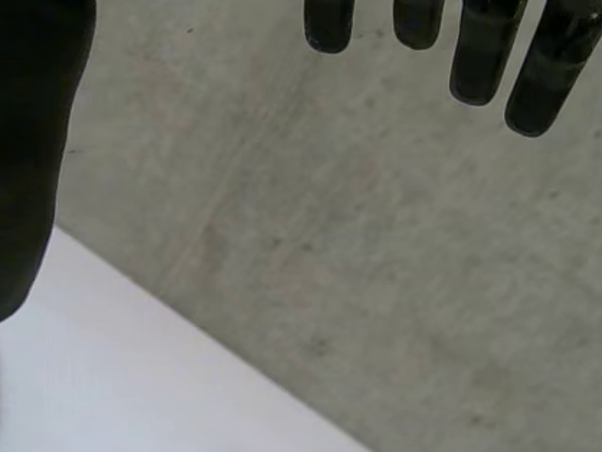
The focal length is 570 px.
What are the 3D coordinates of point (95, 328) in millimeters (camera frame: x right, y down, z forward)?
(-214, 108, 589)

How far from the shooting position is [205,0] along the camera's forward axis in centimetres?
71.5

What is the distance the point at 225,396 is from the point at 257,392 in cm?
5.2

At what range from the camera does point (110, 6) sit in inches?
29.49

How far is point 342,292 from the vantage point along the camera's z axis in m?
0.681

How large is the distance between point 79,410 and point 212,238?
291mm

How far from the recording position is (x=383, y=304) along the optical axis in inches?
26.31

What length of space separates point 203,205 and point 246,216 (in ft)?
0.195

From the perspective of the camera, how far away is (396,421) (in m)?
0.668

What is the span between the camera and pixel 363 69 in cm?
66.7

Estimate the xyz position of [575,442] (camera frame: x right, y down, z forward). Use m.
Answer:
(0.307, 0.243, 0.618)

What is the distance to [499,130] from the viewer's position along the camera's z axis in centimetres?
63.1

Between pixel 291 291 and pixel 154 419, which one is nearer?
pixel 154 419

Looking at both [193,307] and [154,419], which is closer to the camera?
[154,419]

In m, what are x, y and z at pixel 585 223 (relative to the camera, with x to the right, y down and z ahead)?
(0.309, -0.002, 0.611)

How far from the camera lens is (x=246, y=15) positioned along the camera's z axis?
0.702m

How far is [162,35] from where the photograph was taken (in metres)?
0.731

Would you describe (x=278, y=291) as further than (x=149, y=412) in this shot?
Yes

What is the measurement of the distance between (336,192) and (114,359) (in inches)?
12.19

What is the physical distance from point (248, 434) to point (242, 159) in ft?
1.066

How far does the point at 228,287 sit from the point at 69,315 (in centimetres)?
20.0
